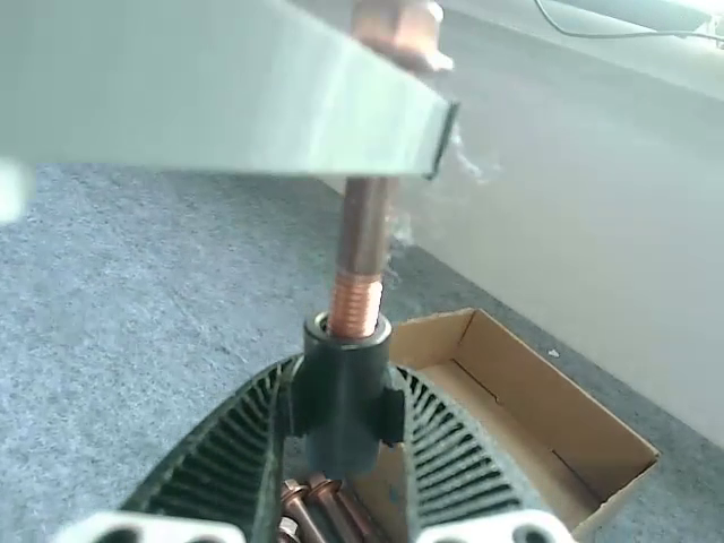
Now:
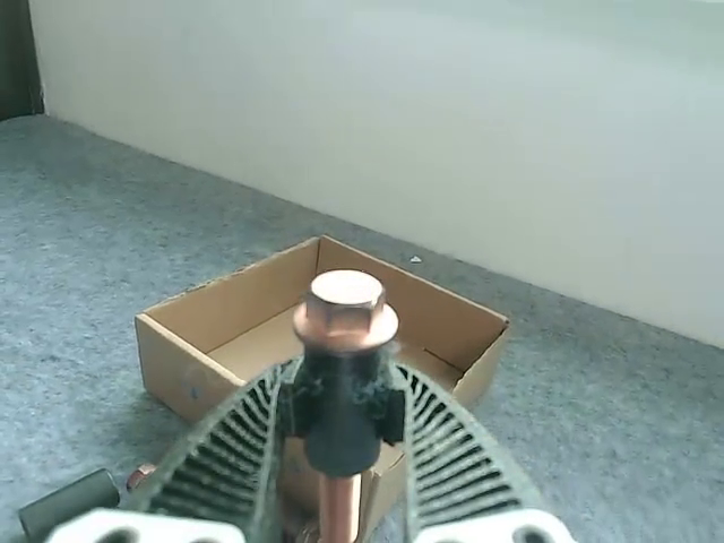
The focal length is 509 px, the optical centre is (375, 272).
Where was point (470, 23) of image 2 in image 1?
[677, 142]
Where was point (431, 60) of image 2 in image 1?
[626, 167]
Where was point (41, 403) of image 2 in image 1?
[210, 388]
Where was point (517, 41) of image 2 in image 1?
out of view
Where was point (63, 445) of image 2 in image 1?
hidden
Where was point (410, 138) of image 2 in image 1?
[580, 234]
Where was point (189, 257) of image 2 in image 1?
hidden
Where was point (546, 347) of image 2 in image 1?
[681, 492]
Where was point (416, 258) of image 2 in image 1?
[554, 352]
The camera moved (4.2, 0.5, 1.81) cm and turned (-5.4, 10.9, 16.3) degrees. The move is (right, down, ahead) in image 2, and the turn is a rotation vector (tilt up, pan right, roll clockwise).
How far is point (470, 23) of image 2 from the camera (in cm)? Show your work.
Same point in image 1: (677, 142)
Lens distortion: small
Corrected for the turn = (677, 142) rotated by (5.4, -10.9, -16.3) degrees = (516, 39)
Parallax in x = 516 - 470 = 46 px
Pixels from centre = 516 - 375 = 141 px
Depth = (focal length · move right - pixels from centre · move ahead) / parallax = (509 · 4.2 - 141 · 1.81) / 46 = (2137.8 - 255.21) / 46 = 1882.59 / 46 = 40.9 cm
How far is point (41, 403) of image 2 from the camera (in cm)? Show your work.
Same point in image 1: (210, 388)
Lens distortion: small
Corrected for the turn = (210, 388) rotated by (5.4, -10.9, -16.3) degrees = (137, 404)
Parallax in x = 137 - 41 = 96 px
Pixels from centre = 137 - 375 = -238 px
Depth = (focal length · move right - pixels from centre · move ahead) / parallax = (509 · 4.2 - (-238) · 1.81) / 96 = (2137.8 - (-430.78)) / 96 = 2568.58 / 96 = 26.8 cm
